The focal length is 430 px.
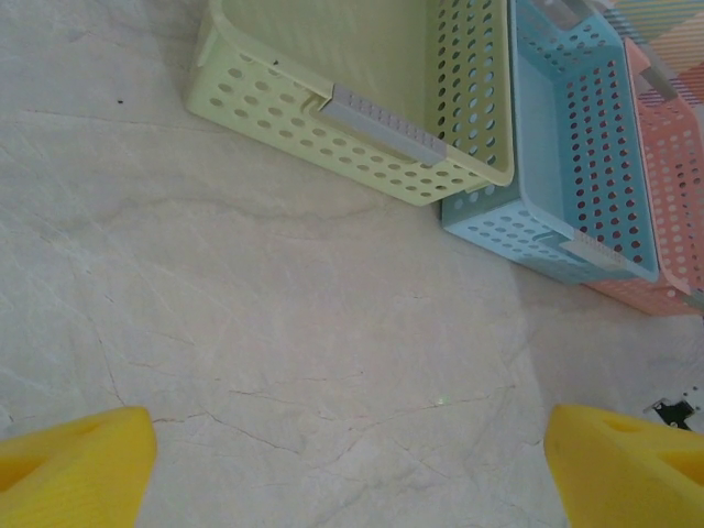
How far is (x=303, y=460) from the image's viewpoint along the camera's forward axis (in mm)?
248

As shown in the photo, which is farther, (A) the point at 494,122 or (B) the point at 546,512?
(B) the point at 546,512

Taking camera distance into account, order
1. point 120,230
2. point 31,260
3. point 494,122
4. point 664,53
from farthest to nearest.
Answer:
point 664,53, point 494,122, point 120,230, point 31,260

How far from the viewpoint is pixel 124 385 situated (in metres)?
0.206

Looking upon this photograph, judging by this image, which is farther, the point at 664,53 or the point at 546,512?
the point at 664,53

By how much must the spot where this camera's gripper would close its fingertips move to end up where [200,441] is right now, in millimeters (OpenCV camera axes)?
(-75, 55, 127)

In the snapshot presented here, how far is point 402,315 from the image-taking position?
1.035 feet

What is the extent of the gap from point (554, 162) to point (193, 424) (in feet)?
1.530

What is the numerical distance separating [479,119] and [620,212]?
0.214 meters

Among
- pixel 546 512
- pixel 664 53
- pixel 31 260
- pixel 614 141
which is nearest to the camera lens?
pixel 31 260

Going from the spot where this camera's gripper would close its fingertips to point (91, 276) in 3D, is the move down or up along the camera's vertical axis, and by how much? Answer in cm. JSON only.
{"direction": "up", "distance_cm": 3.0}

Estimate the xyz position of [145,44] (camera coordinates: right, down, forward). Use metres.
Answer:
(-0.117, -0.130, 0.251)

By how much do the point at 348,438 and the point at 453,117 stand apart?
0.254 meters

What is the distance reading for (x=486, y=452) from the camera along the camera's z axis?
1.092 feet

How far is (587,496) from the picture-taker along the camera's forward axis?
0.080 metres

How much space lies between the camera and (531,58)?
0.507 meters

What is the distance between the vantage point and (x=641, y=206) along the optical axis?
1.363ft

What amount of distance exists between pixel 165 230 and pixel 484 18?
0.301 metres

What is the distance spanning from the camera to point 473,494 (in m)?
0.315

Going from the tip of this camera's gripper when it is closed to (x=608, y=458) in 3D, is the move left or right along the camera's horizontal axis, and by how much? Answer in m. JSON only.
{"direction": "right", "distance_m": 0.044}

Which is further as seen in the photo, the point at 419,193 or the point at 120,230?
the point at 419,193

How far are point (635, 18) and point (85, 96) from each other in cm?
61.7

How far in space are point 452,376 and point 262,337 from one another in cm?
15.8

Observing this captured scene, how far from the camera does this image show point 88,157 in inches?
8.66

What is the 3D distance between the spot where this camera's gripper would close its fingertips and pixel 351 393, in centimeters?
19.0

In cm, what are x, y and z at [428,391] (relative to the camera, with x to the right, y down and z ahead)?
(6.0, 9.1, 31.4)

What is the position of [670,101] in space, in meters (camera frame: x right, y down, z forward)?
(0.429, -0.216, 0.565)
